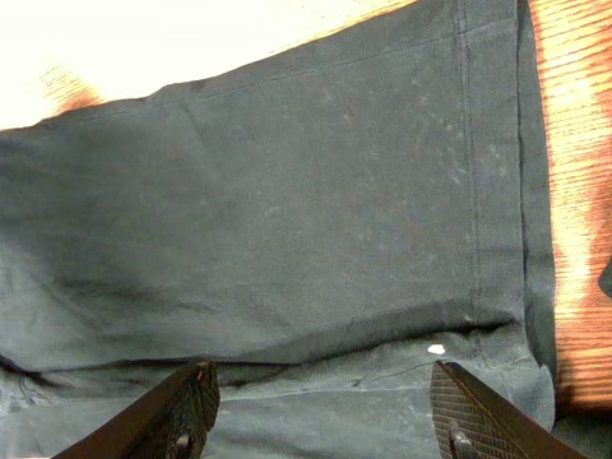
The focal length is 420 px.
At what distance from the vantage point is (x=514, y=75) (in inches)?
7.08

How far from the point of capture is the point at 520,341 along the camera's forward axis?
20.6cm

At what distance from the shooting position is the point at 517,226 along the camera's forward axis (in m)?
0.194

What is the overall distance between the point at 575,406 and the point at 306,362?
0.148 metres

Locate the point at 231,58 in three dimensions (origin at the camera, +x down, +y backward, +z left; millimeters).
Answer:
(-93, -225, 40)

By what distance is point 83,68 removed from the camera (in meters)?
0.261

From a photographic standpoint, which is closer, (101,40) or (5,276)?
(101,40)

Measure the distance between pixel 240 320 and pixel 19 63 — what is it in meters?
0.223

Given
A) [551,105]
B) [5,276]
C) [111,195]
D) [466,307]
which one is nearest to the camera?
[551,105]

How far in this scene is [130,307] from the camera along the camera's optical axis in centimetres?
29.9

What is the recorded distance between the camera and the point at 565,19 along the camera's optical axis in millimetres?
168

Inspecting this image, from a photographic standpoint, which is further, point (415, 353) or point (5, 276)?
point (5, 276)

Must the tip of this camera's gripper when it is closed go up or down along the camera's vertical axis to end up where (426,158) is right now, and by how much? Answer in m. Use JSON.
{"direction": "up", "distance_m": 0.070}

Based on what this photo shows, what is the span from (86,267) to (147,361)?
0.081 m

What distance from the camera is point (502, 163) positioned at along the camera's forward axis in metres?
0.190

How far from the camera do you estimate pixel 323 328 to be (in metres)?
0.248

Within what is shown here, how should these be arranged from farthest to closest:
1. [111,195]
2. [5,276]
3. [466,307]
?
[5,276] > [111,195] > [466,307]

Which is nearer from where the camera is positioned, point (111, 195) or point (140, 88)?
point (140, 88)

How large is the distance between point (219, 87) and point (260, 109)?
1.08 inches

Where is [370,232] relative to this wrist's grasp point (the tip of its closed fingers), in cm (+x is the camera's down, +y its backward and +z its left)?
(-3.3, -12.7, -3.1)

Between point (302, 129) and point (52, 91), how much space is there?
17.5 centimetres

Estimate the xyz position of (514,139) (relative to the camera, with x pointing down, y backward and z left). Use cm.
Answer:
(-4.1, -18.6, -9.6)

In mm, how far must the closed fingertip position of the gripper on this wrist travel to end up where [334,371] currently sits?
164

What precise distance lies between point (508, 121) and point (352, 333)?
140 millimetres

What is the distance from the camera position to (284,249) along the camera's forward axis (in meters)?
0.243

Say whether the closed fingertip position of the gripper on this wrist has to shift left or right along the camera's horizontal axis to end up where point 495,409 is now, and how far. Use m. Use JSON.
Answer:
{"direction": "right", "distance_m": 0.027}

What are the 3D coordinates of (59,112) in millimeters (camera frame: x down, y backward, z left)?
(-77, -277, 162)
